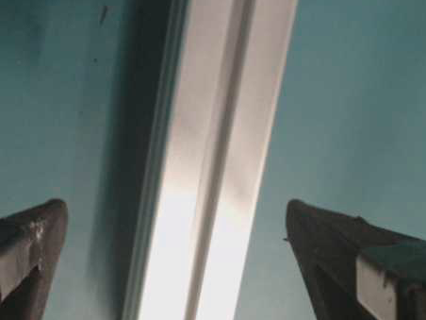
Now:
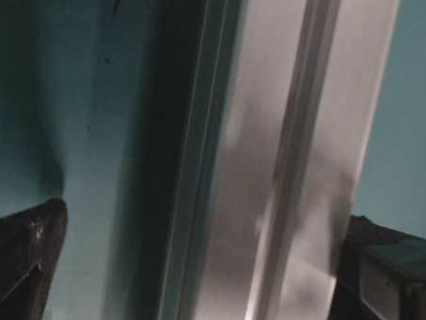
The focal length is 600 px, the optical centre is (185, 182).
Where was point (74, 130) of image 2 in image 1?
[69, 114]
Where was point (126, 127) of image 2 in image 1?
[109, 113]
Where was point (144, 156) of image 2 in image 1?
[123, 135]
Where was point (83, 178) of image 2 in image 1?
[75, 152]
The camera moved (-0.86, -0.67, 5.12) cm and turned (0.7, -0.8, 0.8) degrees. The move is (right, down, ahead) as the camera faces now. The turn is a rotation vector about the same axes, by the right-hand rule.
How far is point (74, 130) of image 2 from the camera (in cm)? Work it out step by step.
In image 1: (69, 114)
Lens distortion: small
With the camera's turn undone = (69, 114) rotated by (-0.7, 0.8, -0.8) degrees = (77, 123)
Shift in y = 123 − 130 = -7 px, too small to triangulate
Depth by eye ≈ 16.9 cm
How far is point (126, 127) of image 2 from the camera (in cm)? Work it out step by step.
In image 1: (109, 113)
Lens distortion: small
With the camera's turn undone = (109, 113) rotated by (-0.7, 0.8, -0.8) degrees = (117, 122)
Shift in x = 117 − 126 = -9 px, too small to triangulate
Depth by eye ≈ 17.1 cm
